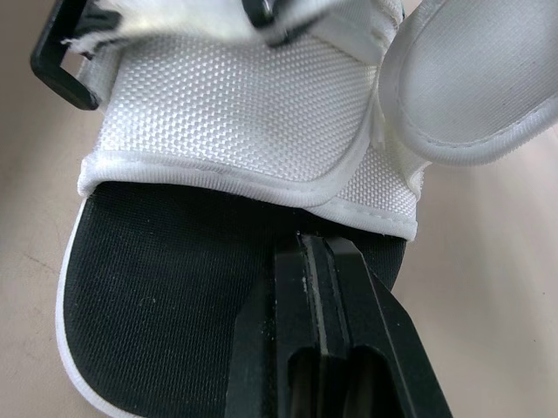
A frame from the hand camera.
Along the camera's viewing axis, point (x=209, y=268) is 3.6 in out.
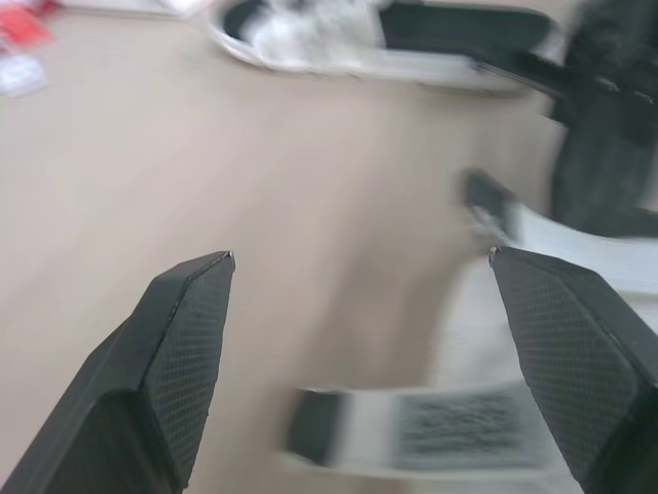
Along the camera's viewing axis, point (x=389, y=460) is 4.4 in out.
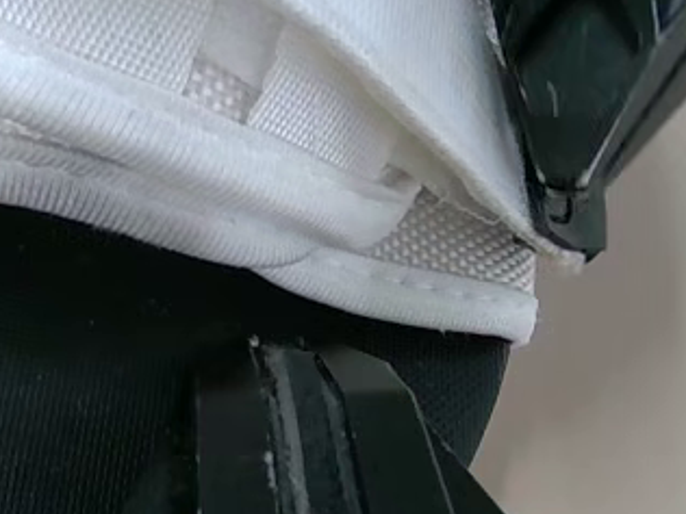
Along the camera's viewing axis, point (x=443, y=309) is 4.1 in out.
